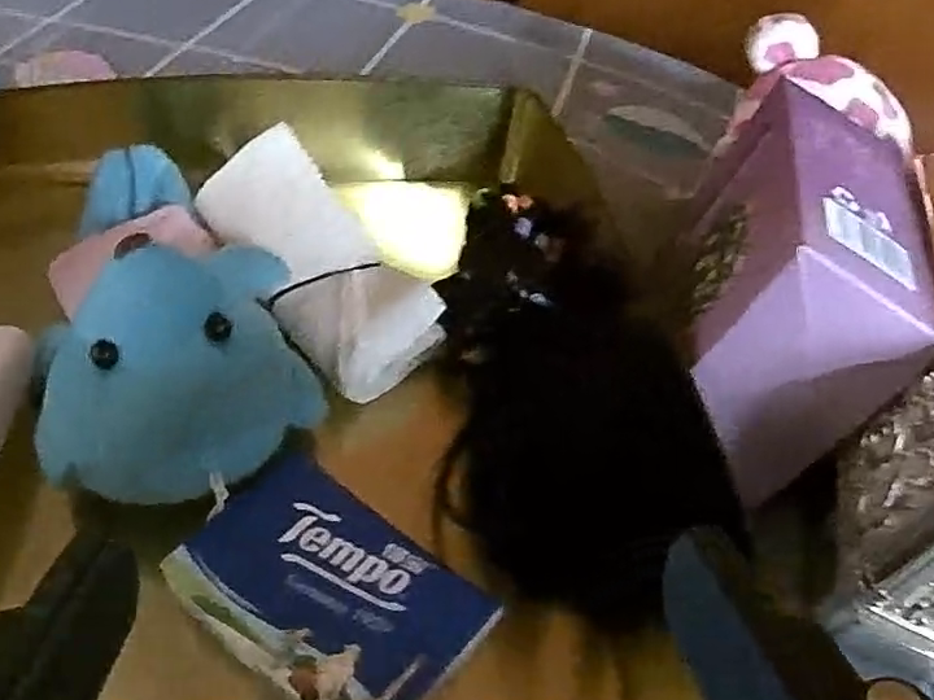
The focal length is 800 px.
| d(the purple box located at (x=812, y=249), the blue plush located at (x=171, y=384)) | 17.3 cm |
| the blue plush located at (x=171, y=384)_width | 8.2 cm |
